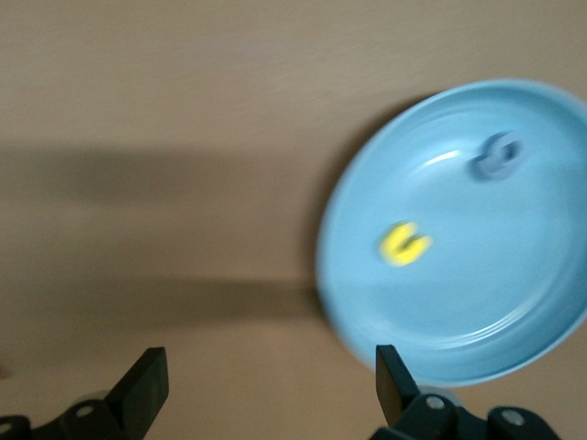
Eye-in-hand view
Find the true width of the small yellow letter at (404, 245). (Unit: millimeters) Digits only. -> 26
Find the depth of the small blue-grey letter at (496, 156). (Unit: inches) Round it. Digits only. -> 9
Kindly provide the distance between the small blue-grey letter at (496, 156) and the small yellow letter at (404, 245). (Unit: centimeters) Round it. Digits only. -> 8
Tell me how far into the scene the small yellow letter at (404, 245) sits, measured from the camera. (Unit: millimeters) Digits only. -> 229
